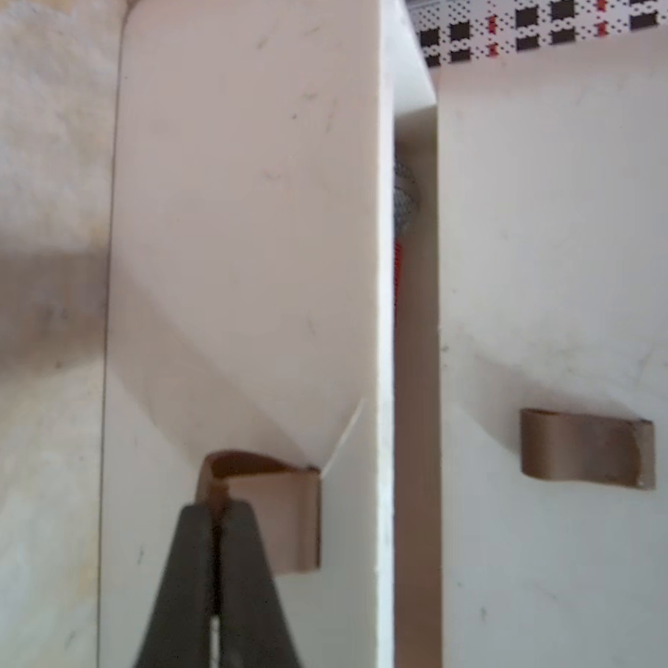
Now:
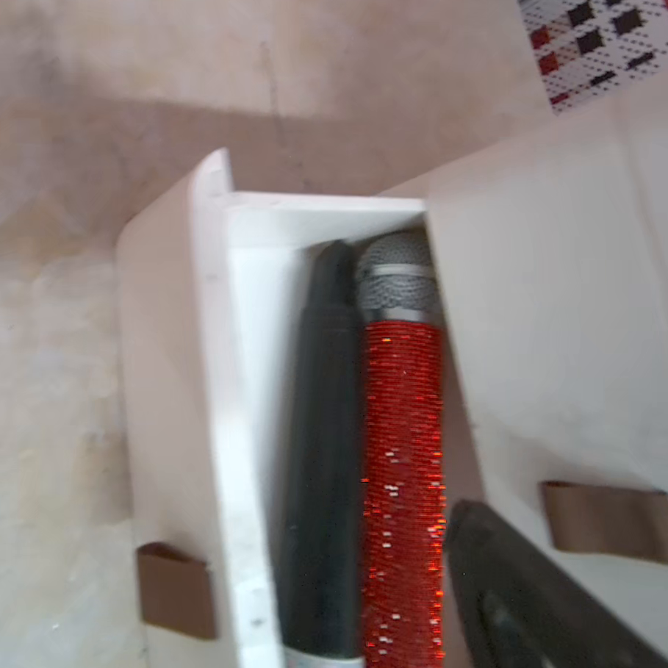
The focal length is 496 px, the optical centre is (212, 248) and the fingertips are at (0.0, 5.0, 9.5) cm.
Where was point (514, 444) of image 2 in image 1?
[489, 370]
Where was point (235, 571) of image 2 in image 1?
[380, 474]
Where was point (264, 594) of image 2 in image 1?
[390, 504]
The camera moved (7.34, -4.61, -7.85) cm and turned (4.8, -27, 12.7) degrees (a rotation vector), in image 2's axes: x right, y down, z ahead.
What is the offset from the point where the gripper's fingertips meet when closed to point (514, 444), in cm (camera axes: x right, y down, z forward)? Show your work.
Same point in image 1: (489, 370)
Lens distortion: small
Corrected for the turn = (489, 370) rotated by (-4.8, 27, -12.7) degrees = (1018, 361)
Parallax in x = 1018 − 514 = 504 px
Pixels from centre = 1018 − 212 = 806 px
Depth = (focal length × move right − pixels from centre × move ahead) / parallax = (496 × 7.34 − 806 × (-7.85)) / 504 = (3640.64 − (-6327.1)) / 504 = 9967.74 / 504 = 19.8 cm
Right of the camera ≈ 12.0 cm
Down from the camera ≈ 7.3 cm
Offset = (right, down, depth) − fingertips = (12.0, 7.3, 19.8) − (0.0, 5.0, 9.5) = (12.0, 2.3, 10.3) cm
Would closing now pinch that exact spot? no
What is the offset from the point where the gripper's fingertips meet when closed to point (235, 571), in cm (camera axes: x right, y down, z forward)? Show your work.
Same point in image 1: (380, 474)
Lens distortion: small
Corrected for the turn = (380, 474) rotated by (-4.8, 27, -12.7) degrees = (826, 536)
Parallax in x = 826 − 235 = 591 px
Pixels from centre = 826 − 212 = 614 px
Depth = (focal length × move right − pixels from centre × move ahead) / parallax = (496 × 7.34 − 614 × (-7.85)) / 591 = (3640.64 − (-4819.9)) / 591 = 8460.54 / 591 = 14.3 cm
Right of the camera ≈ 0.6 cm
Down from the camera ≈ 8.7 cm
Offset = (right, down, depth) − fingertips = (0.6, 8.7, 14.3) − (0.0, 5.0, 9.5) = (0.6, 3.7, 4.8) cm
Would closing now pinch that exact spot? no
